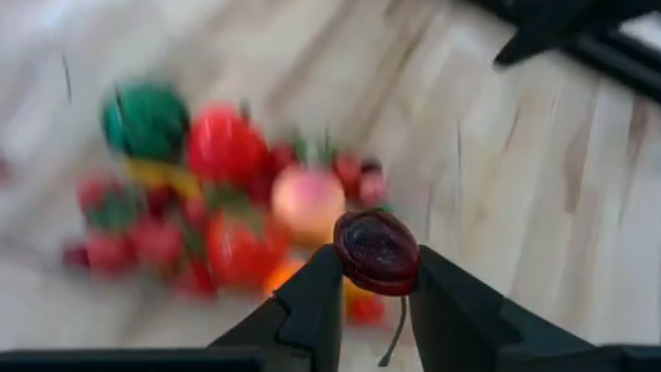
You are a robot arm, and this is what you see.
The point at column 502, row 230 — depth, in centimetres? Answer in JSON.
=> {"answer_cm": 37.2}
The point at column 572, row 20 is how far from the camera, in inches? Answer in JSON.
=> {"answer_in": 8.0}
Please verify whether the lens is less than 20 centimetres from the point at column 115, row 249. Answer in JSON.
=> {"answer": false}
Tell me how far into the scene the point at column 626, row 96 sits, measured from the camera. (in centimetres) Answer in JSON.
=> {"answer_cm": 49.4}
